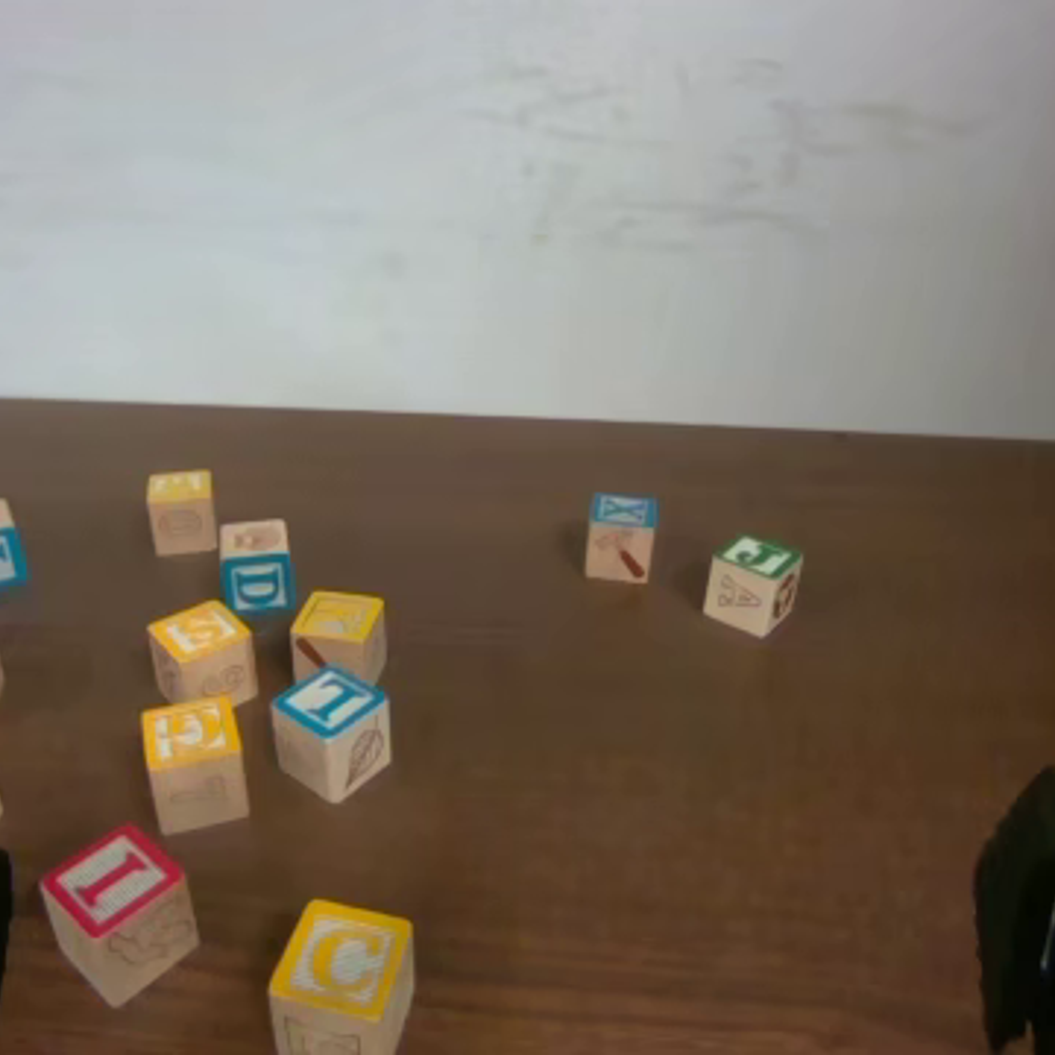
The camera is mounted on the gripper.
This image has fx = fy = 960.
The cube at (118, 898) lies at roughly 259 millimetres from the camera.
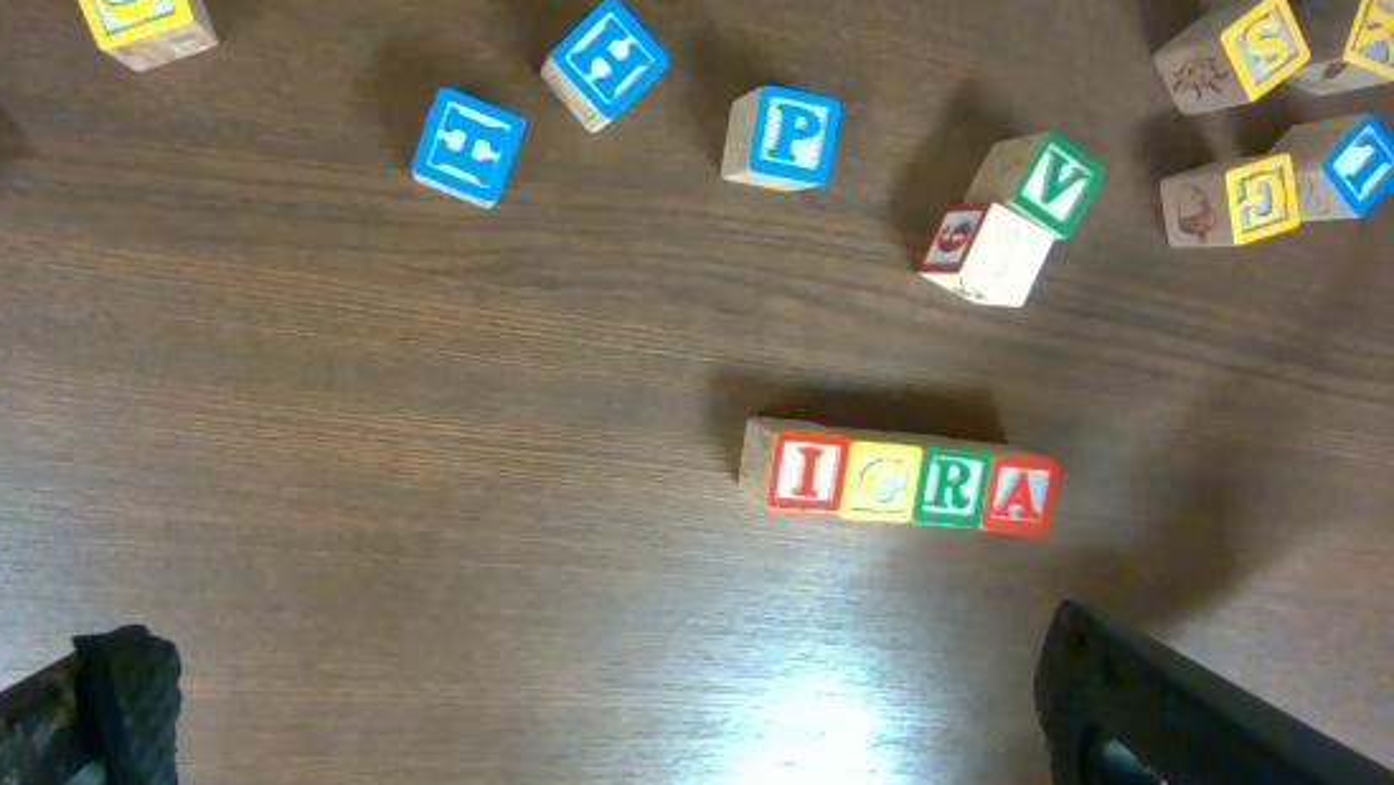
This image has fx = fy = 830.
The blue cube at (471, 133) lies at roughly 271 millimetres from the camera.
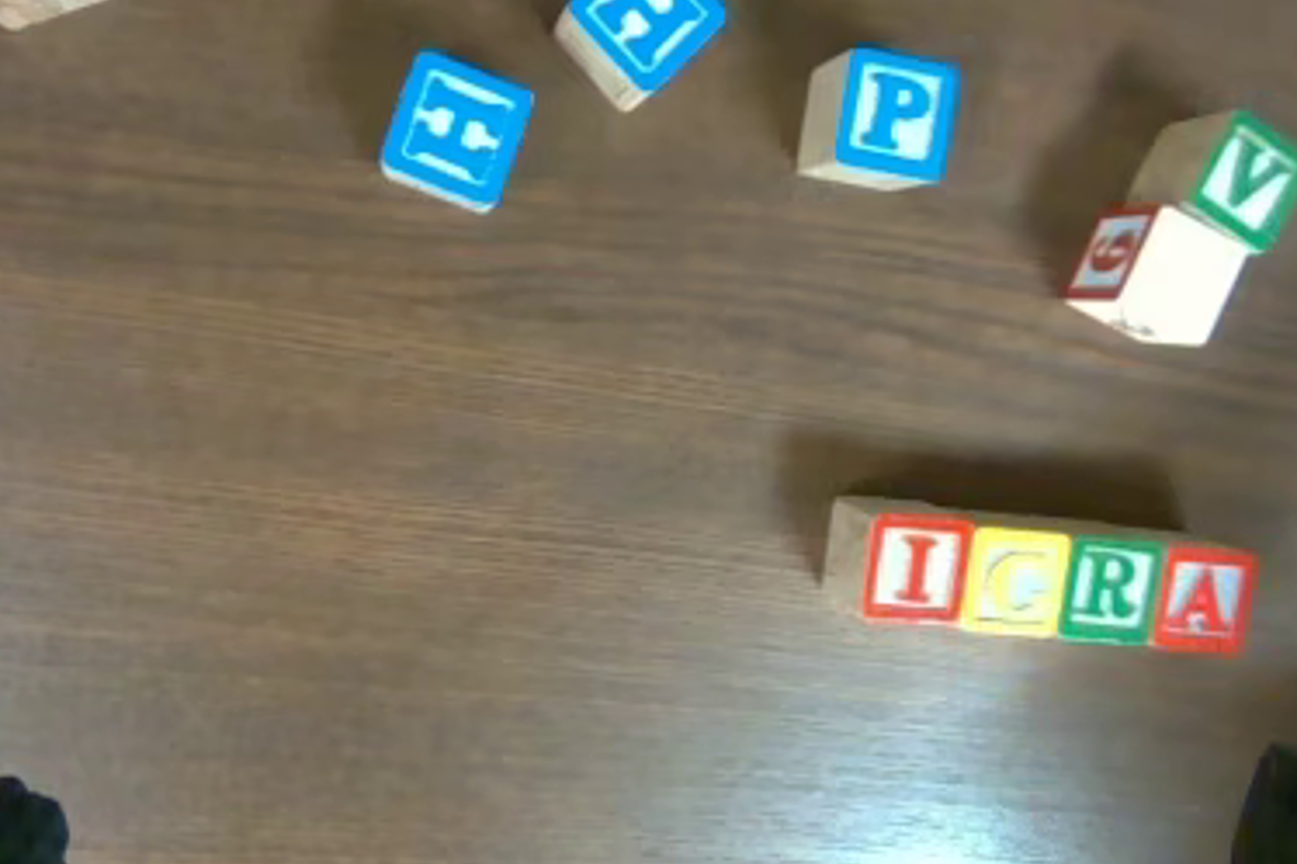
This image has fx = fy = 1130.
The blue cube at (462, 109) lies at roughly 275 millimetres from the camera.
